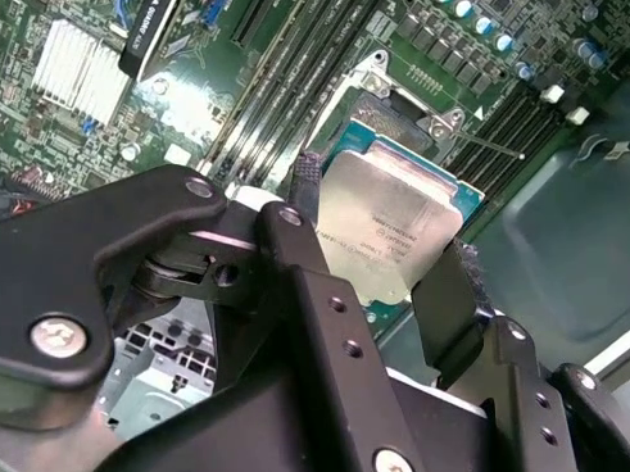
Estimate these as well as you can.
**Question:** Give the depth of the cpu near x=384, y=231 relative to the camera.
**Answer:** Estimated at 144 millimeters.

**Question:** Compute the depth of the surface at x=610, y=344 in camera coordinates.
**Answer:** It's roughly 186 millimeters from the lens.

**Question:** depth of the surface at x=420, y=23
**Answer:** Roughly 270 millimeters from the viewpoint.

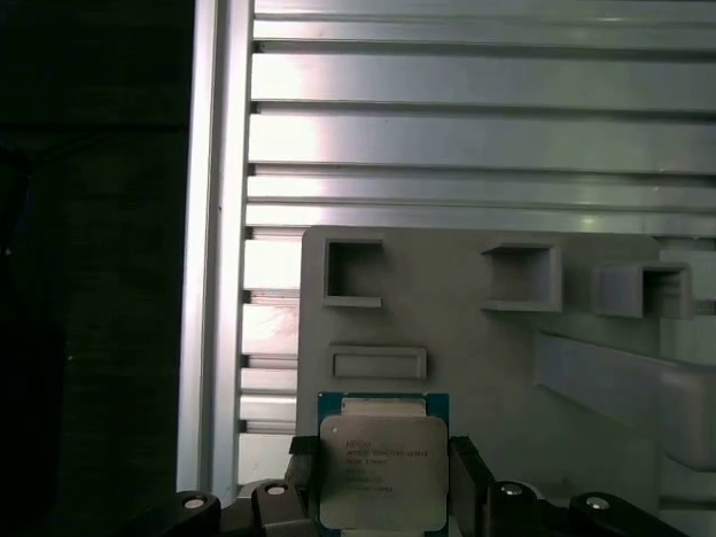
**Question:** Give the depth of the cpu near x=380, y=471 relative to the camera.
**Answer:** Estimated at 149 millimeters.

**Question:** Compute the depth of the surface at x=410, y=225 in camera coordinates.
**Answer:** It's roughly 285 millimeters from the lens.

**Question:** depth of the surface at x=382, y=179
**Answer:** Roughly 287 millimeters from the viewpoint.

